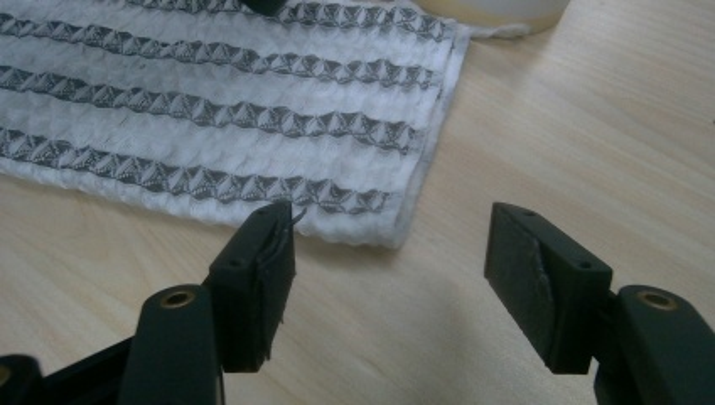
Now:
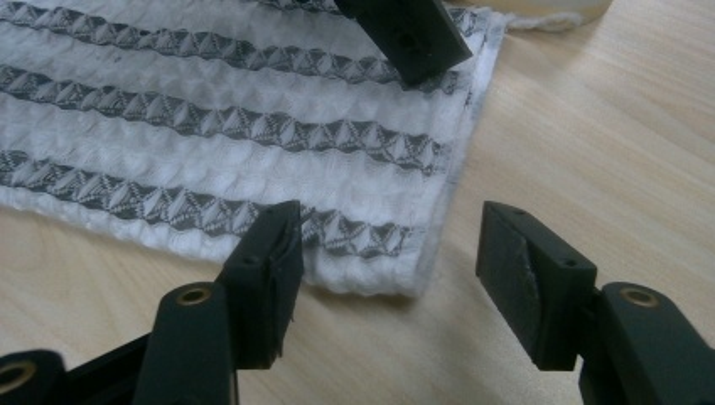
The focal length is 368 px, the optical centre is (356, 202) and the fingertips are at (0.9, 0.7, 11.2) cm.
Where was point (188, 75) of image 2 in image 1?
[203, 78]
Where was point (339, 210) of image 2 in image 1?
[331, 179]
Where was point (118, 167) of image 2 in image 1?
[147, 152]
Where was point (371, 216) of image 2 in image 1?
[358, 185]
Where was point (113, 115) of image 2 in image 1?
[141, 111]
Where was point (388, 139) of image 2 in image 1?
[372, 126]
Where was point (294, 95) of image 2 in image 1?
[292, 93]
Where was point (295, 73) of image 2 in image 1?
[294, 75]
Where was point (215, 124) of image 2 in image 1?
[226, 116]
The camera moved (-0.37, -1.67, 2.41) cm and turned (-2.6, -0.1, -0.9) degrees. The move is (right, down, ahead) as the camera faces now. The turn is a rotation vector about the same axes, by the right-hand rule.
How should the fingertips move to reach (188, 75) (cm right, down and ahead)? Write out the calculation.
Match in image 1: (203, 78)
Lens distortion: small
With the camera's turn undone = (203, 78) rotated by (2.6, 0.1, 0.9) degrees = (203, 57)
Shift in y = 57 - 75 = -18 px
Pixels from centre = 57 - 202 = -145 px
Depth = (focal length × move down - pixels from centre × move ahead) / shift = (368 × (-1.67) - (-145) × 2.41) / (-18) = (-614.56 - (-349.45)) / (-18) = -265.11 / (-18) = 14.7 cm
Right of the camera = (x - centre x) × depth / focal length = (188 - 356) × 14.7 / 368 = -6.7 cm
Down from the camera = (y - centre y) × depth / focal length = (75 - 202) × 14.7 / 368 = -5.1 cm
From the fingertips = (right, down, depth) - fingertips = (-6.7, -5.1, 14.7) - (0.9, 0.7, 11.2) = (-7.6, -5.8, 3.5) cm
Would closing now pinch that exact spot? no
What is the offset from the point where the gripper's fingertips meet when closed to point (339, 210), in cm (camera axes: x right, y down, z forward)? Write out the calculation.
Match in image 1: (331, 179)
Lens distortion: small
With the camera's turn undone = (331, 179) rotated by (2.6, 0.1, 0.9) degrees = (332, 162)
Shift in y = 162 - 210 = -48 px
Pixels from centre = 162 - 202 = -40 px
Depth = (focal length × move down - pixels from centre × move ahead) / shift = (368 × (-1.67) - (-40) × 2.41) / (-48) = (-614.56 - (-96.4)) / (-48) = -518.16 / (-48) = 10.8 cm
Right of the camera = (x - centre x) × depth / focal length = (339 - 356) × 10.8 / 368 = -0.5 cm
Down from the camera = (y - centre y) × depth / focal length = (210 - 202) × 10.8 / 368 = 0.2 cm
From the fingertips = (right, down, depth) - fingertips = (-0.5, 0.2, 10.8) - (0.9, 0.7, 11.2) = (-1.4, -0.5, -0.4) cm
Would closing now pinch that exact spot? yes
